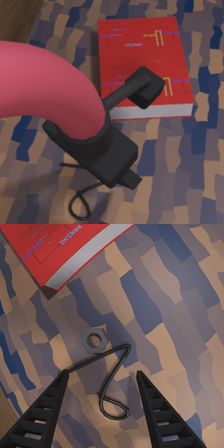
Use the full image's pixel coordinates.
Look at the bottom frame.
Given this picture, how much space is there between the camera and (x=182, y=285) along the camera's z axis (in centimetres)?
15.3

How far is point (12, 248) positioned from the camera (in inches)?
7.40

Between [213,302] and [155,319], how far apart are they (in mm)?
74

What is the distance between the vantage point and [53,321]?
182 millimetres

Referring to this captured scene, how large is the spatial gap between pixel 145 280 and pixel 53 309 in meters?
0.115

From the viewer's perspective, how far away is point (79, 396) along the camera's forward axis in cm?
18.4

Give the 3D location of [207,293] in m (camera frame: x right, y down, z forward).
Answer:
(0.110, -0.049, 0.148)

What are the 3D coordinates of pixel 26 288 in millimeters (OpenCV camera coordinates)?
(-121, -68, 187)

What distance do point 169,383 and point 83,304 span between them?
136 mm

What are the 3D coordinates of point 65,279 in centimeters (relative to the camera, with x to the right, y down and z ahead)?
(-5.6, -6.8, 17.1)

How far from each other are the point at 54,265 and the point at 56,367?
0.124 metres

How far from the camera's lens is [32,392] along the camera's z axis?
0.198 metres

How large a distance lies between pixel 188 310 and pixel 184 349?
0.043 m

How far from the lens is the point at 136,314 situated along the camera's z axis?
165 millimetres

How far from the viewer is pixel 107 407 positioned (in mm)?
179

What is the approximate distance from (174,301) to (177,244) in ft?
0.236

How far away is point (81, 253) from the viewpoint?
14.7 cm

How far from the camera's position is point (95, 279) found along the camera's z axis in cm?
16.9
